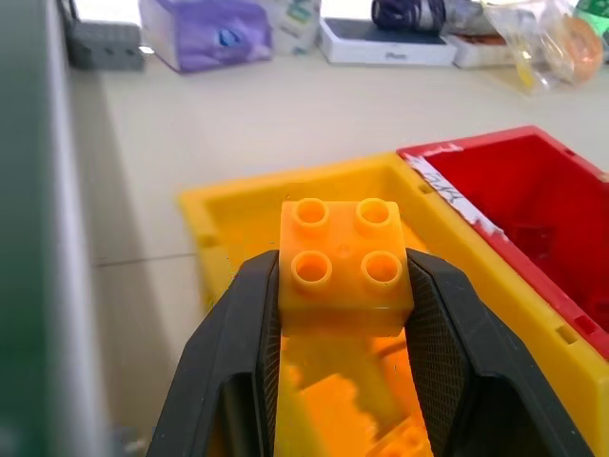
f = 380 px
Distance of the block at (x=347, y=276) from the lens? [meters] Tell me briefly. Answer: About 0.090 m.
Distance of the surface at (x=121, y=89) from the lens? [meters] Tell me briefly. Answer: About 0.370 m.
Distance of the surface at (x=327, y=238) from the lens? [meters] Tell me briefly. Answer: About 0.097 m.
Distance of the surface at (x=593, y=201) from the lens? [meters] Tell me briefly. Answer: About 0.223 m.
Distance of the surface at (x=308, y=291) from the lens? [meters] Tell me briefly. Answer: About 0.088 m.
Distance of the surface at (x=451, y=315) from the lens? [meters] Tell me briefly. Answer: About 0.069 m.
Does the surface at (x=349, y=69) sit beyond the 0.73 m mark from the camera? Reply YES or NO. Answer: NO.
